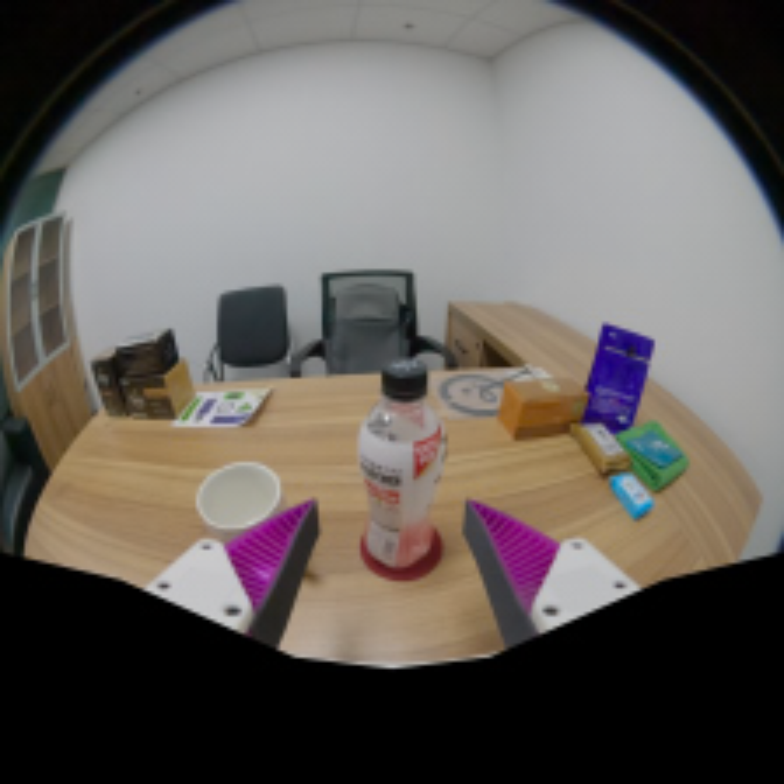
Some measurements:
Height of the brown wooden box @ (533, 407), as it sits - 8 centimetres.
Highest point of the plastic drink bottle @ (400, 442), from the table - 21 centimetres.
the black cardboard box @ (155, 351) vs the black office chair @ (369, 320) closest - The black cardboard box.
